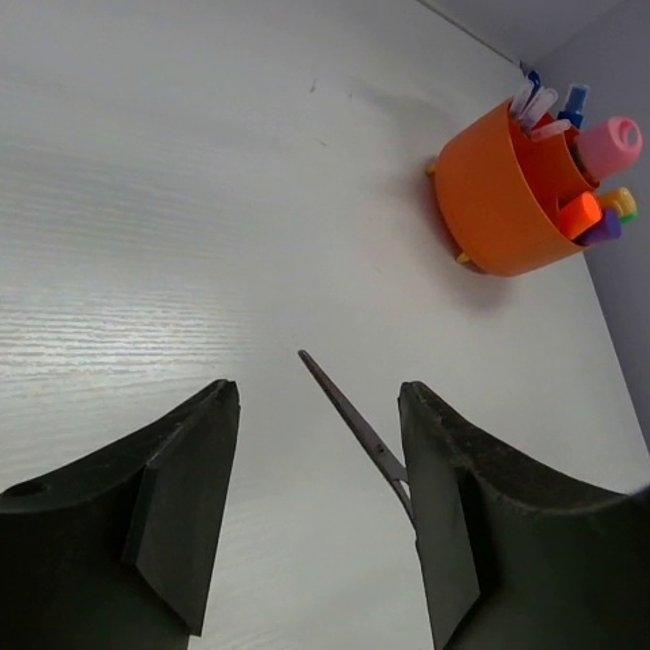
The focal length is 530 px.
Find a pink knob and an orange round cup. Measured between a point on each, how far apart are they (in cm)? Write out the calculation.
Pink knob: pixel (610, 148), depth: about 40.9 cm
Orange round cup: pixel (494, 217), depth: about 43.8 cm
Difference across the image: about 9.5 cm
Depth difference = 43.8 - 40.9 = 2.9 cm
Distance = sqrt(difference across the image^2 + depth difference^2) = sqrt(9.5^2 + 2.9^2) = 9.9 cm
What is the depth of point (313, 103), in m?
0.421
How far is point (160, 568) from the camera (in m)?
0.085
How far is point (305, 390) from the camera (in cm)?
32.5
